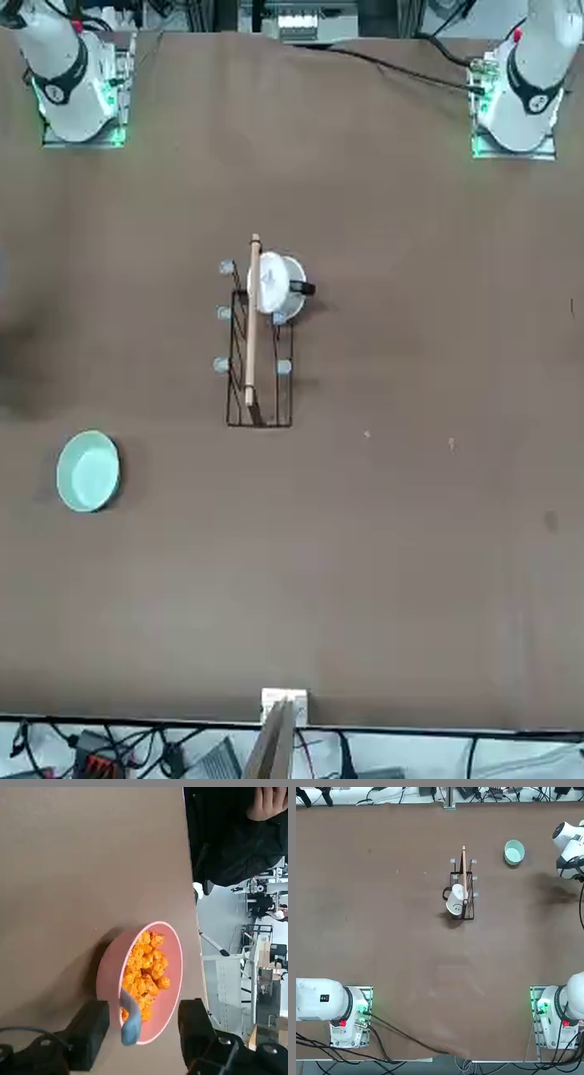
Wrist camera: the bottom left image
1. How far off is the blue spoon at (129, 1021) from whoever took this picture?
The camera is 0.147m from the blue spoon at (129, 1021).
2. What is the distance between the camera and the popcorn at (147, 967)?
It's about 0.288m away.
3. Say which is more distant from the camera: point (208, 972) or point (254, 916).
Point (254, 916) is further away.
4. What's the distance to point (224, 809) from the camera position?
Its depth is about 0.683m.
5. What's the camera depth reading for point (185, 892)?
About 0.466m.
6. Please determine how far apart the popcorn at (147, 967) and the blue spoon at (129, 1021) are.
Roughly 0.142m in a straight line.
7. Which one is deeper in the image, point (111, 819) or point (267, 935)?
That would be point (267, 935).
